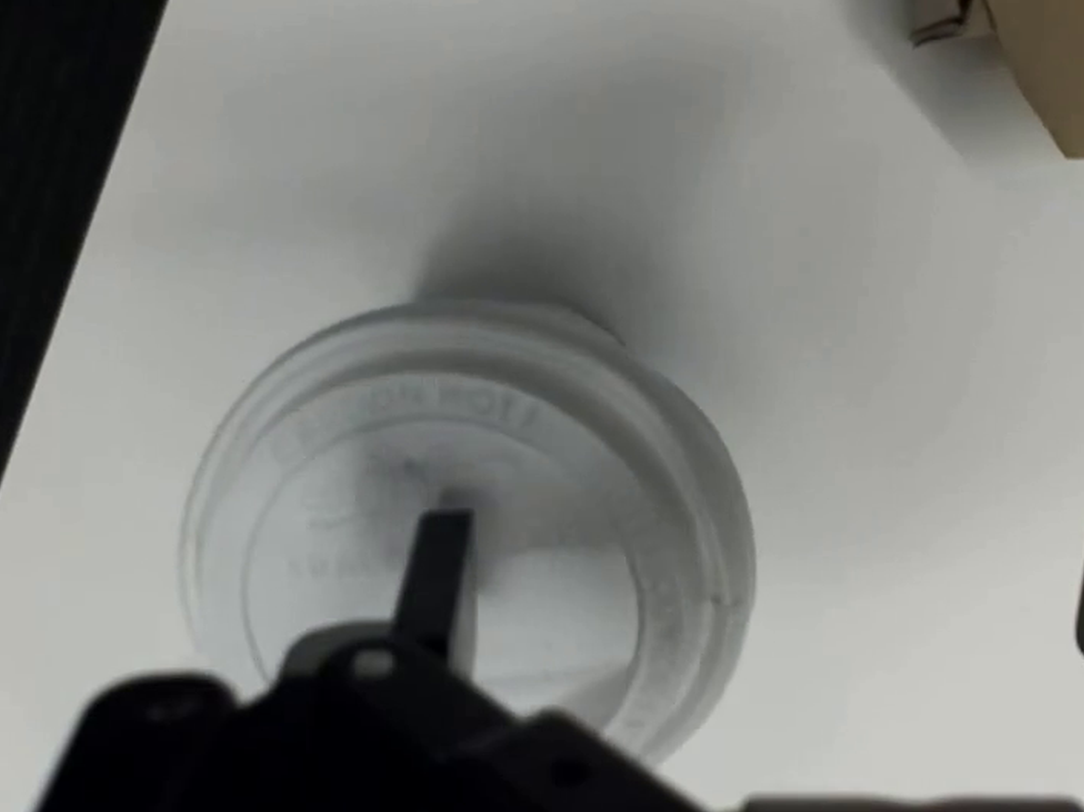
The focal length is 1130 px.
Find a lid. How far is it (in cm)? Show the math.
Location: (569, 529)
Opposite edges: (199, 459), (752, 565)
Apparent size = √((752 − 199)² + (565 − 459)²) = 563 px
Real size ≈ 8.9 cm
Distance = focal length × real size / apparent size = 1130 × 8.9 / 563 = 17.9 cm
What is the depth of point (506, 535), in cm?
16.8
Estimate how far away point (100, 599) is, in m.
0.31
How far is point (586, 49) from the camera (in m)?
0.27
